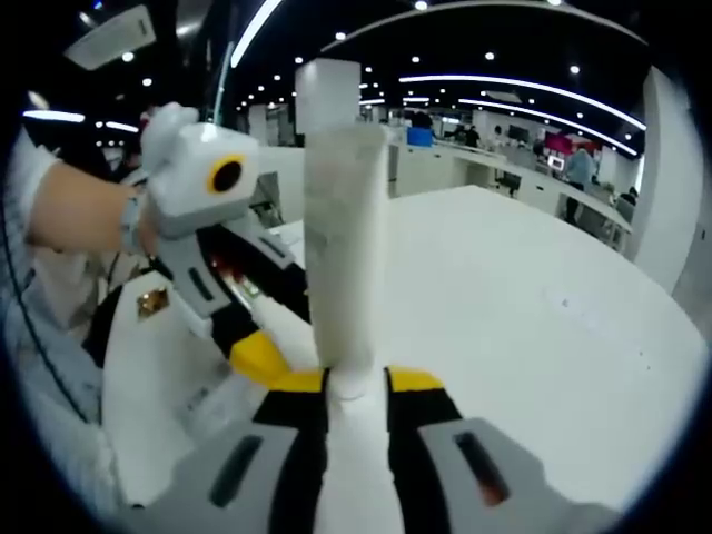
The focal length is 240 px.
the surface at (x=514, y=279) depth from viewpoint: 1 ft.
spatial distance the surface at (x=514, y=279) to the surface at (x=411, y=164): 9 ft.
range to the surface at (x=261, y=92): 13 ft.
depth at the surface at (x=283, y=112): 13 ft.
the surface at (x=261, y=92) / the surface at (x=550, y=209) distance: 19 ft.
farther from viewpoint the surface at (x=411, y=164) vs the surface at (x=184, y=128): The surface at (x=411, y=164).
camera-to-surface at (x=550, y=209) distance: 5 ft.
